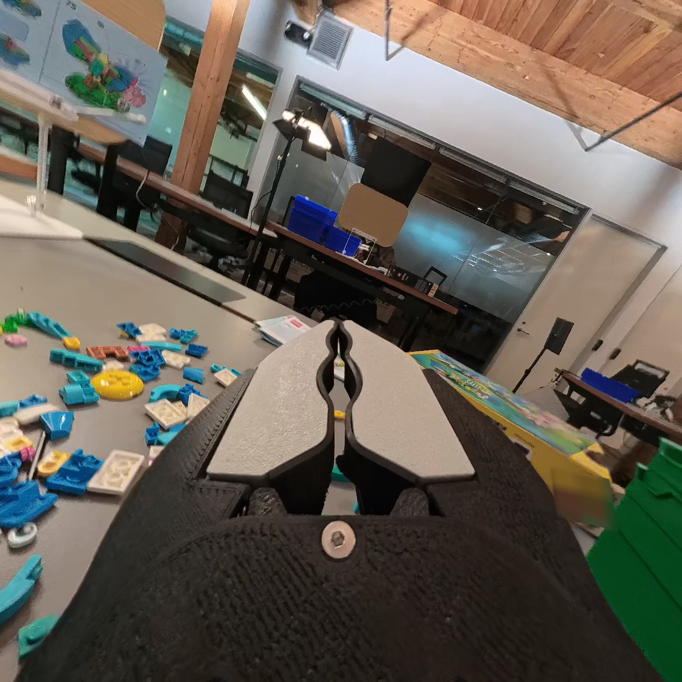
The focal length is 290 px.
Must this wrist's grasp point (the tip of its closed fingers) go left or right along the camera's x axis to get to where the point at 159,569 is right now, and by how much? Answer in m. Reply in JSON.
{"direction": "left", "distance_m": 0.029}

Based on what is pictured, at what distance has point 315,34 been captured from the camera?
10.490 feet

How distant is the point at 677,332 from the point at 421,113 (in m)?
3.988

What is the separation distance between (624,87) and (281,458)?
4.761m

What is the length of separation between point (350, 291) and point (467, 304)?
2617 millimetres

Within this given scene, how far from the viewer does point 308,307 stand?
1.839 m

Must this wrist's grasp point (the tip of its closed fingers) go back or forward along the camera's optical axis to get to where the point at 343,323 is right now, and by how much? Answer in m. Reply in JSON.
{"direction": "back", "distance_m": 0.023}

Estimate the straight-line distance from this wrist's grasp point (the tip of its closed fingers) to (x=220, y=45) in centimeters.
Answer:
323.3

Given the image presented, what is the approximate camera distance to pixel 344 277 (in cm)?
167.1

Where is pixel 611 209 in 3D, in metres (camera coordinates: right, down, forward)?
(3.044, -1.487, 3.224)

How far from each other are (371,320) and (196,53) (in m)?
3.989

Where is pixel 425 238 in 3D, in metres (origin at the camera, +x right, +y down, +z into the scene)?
(1.092, -1.325, 3.687)

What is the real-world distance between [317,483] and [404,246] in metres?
3.972

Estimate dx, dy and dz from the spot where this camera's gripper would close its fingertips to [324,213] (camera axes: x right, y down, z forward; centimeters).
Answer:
(-9.2, -72.7, 150.2)

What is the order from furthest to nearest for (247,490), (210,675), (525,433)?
(525,433)
(247,490)
(210,675)

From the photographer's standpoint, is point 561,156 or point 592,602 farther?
point 561,156

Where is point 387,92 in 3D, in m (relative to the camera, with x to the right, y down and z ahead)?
(0.531, -2.821, 3.254)

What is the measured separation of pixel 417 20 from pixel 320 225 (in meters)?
3.134

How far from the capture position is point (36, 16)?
34.6 centimetres

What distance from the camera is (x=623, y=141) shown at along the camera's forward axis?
9.875 ft

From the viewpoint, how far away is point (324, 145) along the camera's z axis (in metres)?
1.591

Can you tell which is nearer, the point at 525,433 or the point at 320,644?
the point at 320,644

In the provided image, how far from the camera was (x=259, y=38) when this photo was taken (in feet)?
10.812

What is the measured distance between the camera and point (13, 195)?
1.634 feet

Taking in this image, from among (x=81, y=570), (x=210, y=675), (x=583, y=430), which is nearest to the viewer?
(x=210, y=675)

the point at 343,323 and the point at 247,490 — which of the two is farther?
the point at 343,323

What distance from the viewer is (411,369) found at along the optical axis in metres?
0.096
